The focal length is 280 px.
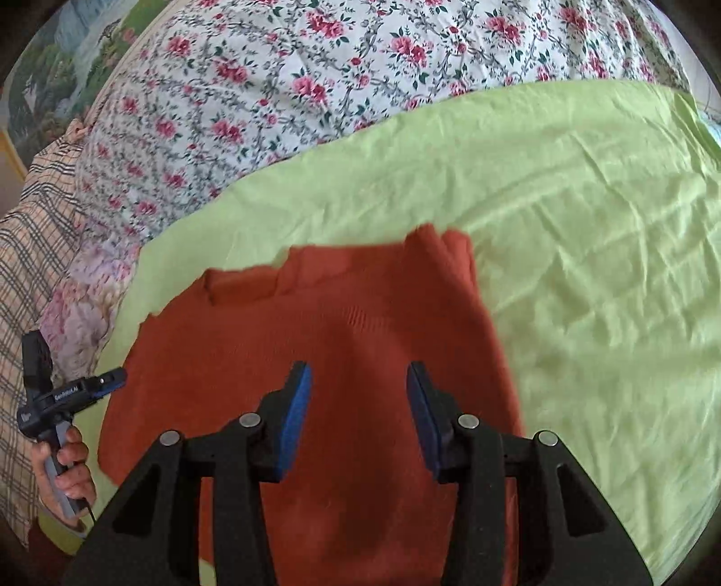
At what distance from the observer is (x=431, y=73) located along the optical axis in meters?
0.271

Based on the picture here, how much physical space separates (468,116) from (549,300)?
0.813 ft

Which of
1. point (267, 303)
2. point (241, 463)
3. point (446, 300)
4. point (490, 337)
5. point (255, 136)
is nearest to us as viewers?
point (241, 463)

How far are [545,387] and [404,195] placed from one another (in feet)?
0.685

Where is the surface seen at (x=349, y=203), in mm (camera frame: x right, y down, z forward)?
(-9, -103, 288)

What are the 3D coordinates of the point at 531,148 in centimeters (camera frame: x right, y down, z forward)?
(17.4, -15.1, 20.8)

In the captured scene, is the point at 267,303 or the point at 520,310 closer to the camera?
the point at 520,310

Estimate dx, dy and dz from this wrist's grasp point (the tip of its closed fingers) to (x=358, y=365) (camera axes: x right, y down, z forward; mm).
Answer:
(0, 7, 49)

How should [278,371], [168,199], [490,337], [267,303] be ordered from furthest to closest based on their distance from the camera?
[168,199] > [267,303] > [278,371] > [490,337]

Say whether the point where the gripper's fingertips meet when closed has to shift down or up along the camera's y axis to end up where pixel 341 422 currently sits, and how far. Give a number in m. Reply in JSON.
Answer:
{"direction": "down", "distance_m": 0.038}

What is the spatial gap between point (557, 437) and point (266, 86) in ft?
1.459

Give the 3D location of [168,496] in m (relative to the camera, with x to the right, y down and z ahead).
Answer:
(-0.047, 0.049, 0.044)

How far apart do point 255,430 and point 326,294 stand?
6.58 inches

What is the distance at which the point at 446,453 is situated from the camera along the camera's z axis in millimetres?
70

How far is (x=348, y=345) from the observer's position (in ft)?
0.627

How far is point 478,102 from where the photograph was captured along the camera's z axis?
0.842ft

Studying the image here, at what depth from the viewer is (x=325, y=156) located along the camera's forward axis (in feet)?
1.096

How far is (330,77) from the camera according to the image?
284 millimetres

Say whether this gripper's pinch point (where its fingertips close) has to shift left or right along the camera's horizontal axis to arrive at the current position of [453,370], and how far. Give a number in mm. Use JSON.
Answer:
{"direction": "right", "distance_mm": 51}

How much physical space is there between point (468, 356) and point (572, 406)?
0.221 ft

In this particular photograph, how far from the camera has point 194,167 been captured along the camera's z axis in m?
0.380

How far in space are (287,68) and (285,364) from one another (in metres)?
0.367

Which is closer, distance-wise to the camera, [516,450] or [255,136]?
[516,450]

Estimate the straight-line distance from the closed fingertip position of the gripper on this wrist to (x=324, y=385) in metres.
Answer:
0.060

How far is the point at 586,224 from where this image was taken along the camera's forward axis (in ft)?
0.496

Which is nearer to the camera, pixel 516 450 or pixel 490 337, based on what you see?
pixel 516 450

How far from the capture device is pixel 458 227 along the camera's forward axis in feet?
0.695
